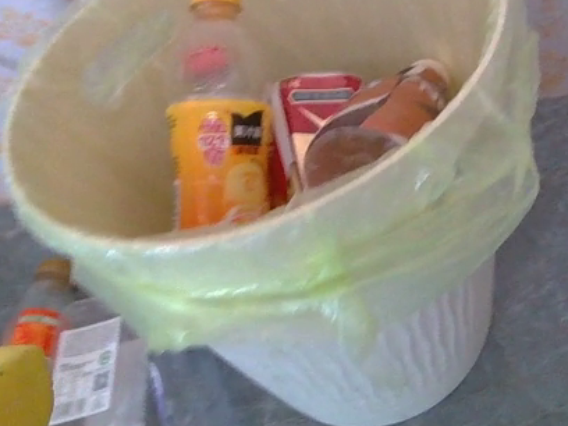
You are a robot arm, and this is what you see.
Question: From where this photo was taken, how far away is the spot at pixel (465, 206), in cm?
Answer: Somewhere near 20.7cm.

Question: the depth at the spot at pixel (525, 163), in cm?
Answer: Close to 21.7cm.

Question: From where this photo was taken, how far away is the spot at pixel (457, 322), in cm?
Answer: 33.0cm from the camera.

Question: Has the spot at pixel (471, 315) got more than 20cm of space between it and the camera?
Answer: yes

Question: Find the distance between the spot at pixel (525, 163) and the spot at pixel (263, 176). In cm, please.
Answer: Estimated: 15.3cm.

Question: Has the spot at pixel (263, 176) got more than 64cm of space between it and the camera?
Answer: no

